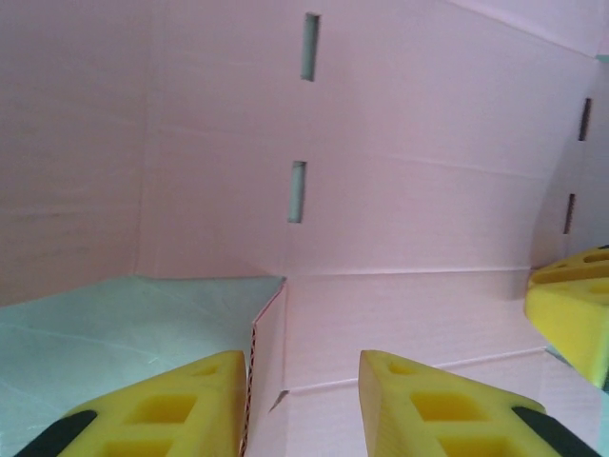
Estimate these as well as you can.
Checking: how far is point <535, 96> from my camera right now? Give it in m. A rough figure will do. Around 0.16m.
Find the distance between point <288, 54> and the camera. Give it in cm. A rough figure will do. Looks like 12cm.
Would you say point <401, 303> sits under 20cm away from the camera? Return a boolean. true
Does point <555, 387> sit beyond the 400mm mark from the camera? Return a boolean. false
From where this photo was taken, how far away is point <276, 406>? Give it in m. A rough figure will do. Its depth is about 0.13m.
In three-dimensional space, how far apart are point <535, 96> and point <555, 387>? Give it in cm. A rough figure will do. It's about 15cm.
